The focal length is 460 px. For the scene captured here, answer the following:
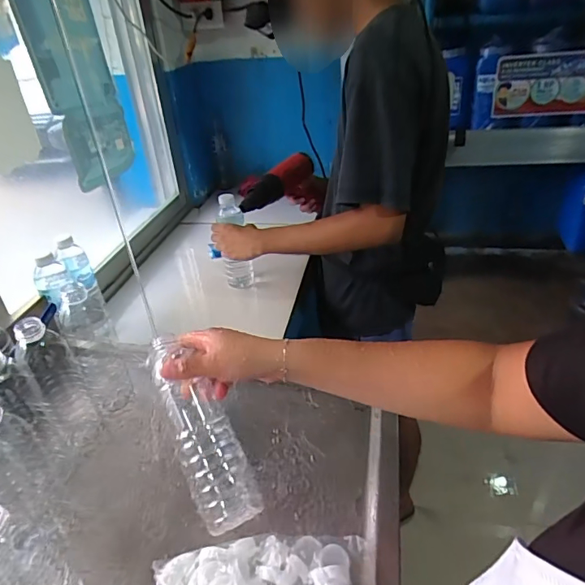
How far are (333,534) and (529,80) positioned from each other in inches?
48.54

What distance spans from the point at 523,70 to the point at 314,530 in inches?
48.63

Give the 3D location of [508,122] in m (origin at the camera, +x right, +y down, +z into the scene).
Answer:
(0.591, -0.467, 1.268)

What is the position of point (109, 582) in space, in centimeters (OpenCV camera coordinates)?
(-19.6, 31.0, 49.4)

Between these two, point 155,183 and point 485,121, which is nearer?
point 155,183

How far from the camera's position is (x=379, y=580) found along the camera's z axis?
476mm

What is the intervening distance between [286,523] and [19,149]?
78.3 cm

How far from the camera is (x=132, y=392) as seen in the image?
0.72 m

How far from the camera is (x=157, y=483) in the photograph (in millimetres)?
590

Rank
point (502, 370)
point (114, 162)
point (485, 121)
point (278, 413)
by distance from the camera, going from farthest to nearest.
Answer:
point (485, 121) → point (114, 162) → point (278, 413) → point (502, 370)

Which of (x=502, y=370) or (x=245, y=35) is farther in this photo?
(x=245, y=35)

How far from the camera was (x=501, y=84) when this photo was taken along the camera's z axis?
4.048 feet

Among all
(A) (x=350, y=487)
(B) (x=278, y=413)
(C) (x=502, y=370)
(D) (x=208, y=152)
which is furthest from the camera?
(D) (x=208, y=152)

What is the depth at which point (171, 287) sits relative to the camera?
1.29 m

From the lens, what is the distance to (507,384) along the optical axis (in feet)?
1.33

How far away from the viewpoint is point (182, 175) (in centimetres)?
138.6

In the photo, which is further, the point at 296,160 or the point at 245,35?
the point at 245,35

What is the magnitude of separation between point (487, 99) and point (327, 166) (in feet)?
3.23

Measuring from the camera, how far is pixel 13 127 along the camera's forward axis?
0.80m

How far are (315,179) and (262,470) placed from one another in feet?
2.46

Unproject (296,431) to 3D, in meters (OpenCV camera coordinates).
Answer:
(0.006, 0.193, 0.646)

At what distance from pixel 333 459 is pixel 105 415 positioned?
0.35 metres

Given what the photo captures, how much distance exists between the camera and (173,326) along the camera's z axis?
1288 mm
